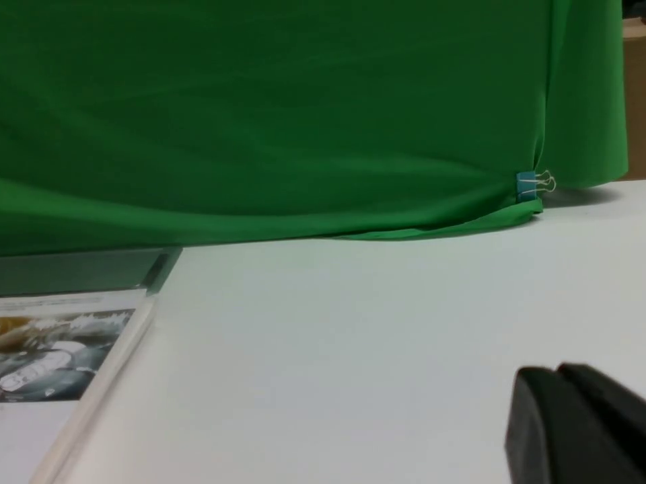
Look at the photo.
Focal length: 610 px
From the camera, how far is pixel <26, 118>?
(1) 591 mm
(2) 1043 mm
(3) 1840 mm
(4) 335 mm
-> 1
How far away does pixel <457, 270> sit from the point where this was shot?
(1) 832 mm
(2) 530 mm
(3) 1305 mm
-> 2
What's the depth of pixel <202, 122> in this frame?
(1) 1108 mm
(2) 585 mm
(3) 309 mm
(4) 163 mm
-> 2
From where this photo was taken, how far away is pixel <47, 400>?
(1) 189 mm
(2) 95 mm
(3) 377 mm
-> 3
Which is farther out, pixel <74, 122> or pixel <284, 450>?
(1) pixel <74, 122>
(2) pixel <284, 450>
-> 1
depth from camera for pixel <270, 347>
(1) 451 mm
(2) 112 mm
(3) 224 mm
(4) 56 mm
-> 1
